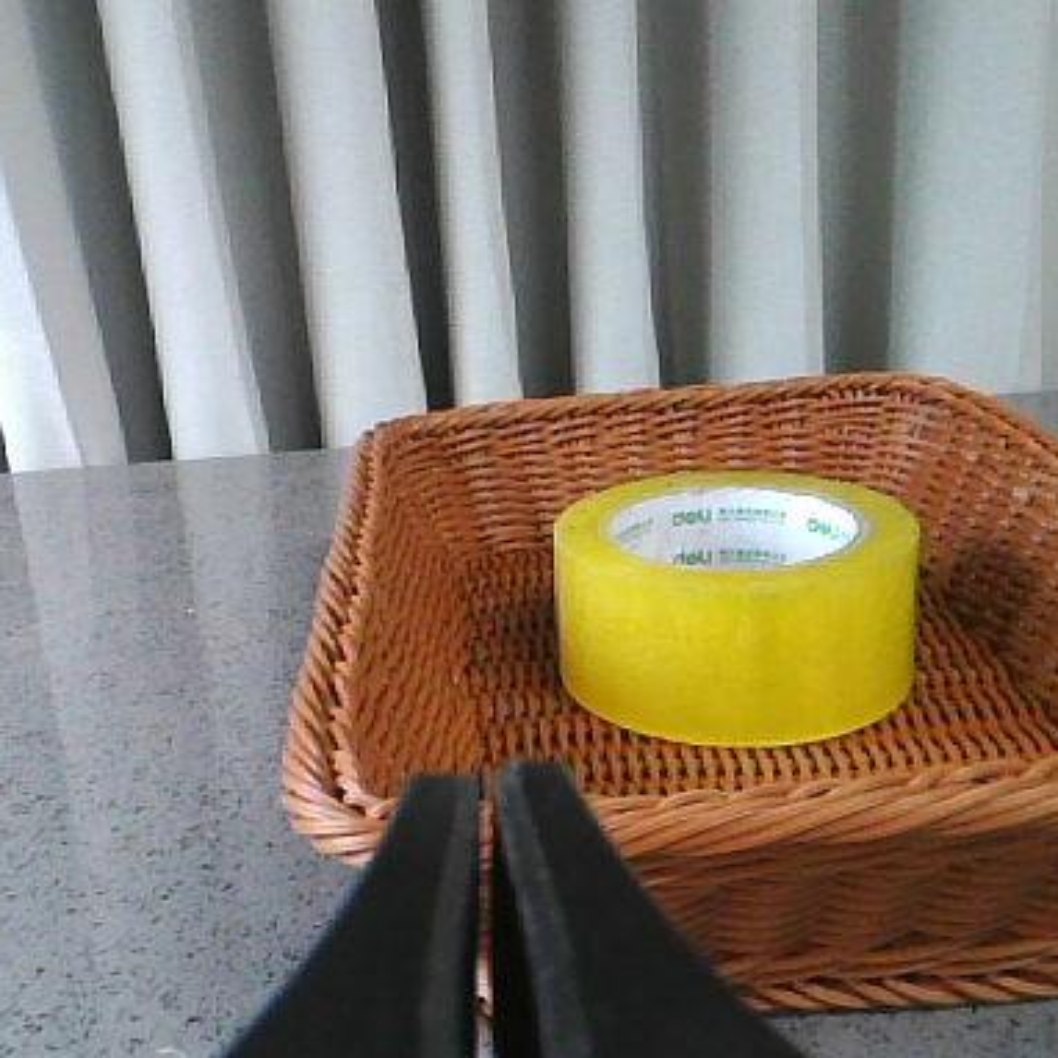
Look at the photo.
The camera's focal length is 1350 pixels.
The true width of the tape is 10.6 centimetres.
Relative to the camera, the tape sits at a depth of 37.6 centimetres.
